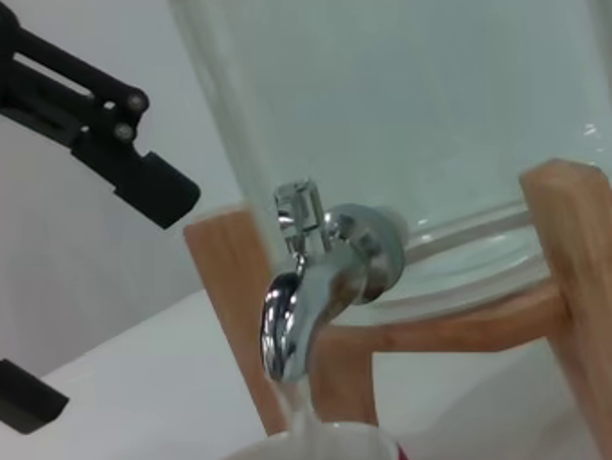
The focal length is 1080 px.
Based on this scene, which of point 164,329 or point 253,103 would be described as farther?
point 164,329

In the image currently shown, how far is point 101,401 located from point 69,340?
386 millimetres

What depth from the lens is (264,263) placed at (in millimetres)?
438

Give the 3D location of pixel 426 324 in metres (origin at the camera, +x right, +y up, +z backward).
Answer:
(0.040, -0.032, -0.365)

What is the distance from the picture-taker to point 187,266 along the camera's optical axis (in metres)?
0.901

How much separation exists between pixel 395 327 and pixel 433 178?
5.3 centimetres

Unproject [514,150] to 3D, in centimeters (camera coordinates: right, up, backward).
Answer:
(7.0, 2.7, -35.9)

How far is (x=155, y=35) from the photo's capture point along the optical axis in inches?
31.30

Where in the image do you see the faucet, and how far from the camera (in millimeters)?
(320, 290), 337 millimeters

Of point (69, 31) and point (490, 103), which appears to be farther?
point (69, 31)

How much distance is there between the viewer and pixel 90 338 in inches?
42.68

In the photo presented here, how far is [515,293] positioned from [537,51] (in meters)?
0.080

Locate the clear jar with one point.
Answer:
(408,51)

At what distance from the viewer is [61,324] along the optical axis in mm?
1119

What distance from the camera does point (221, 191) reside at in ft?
2.648

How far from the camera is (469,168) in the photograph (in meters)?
0.363

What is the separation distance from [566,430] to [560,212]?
185 millimetres

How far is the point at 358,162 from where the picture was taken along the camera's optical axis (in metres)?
0.369

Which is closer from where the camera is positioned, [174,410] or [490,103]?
[490,103]
